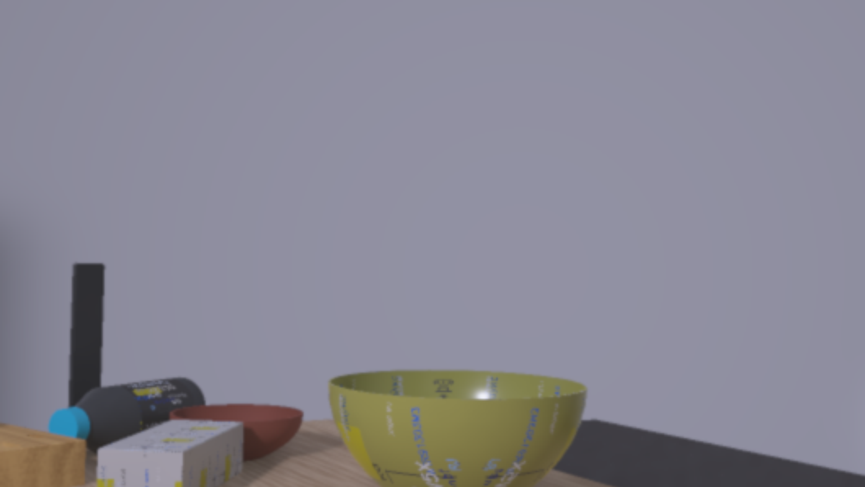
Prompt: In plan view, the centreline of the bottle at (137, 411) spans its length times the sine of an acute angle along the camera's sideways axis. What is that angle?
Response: 26°

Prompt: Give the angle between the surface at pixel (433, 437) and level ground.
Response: 71°

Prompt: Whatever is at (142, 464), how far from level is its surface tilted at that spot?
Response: 90°

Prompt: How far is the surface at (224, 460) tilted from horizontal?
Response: 90°

